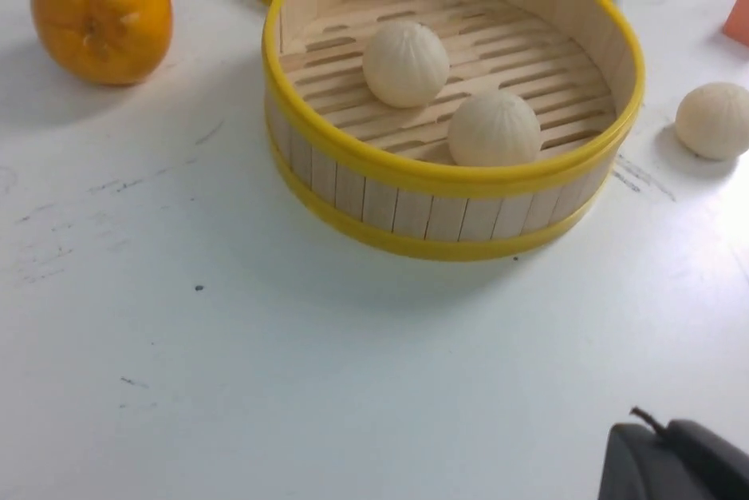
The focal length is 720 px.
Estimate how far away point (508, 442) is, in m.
0.35
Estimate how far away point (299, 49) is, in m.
0.46
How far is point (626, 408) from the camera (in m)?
0.37
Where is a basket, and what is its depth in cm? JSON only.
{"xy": [454, 180], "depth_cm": 36.0}
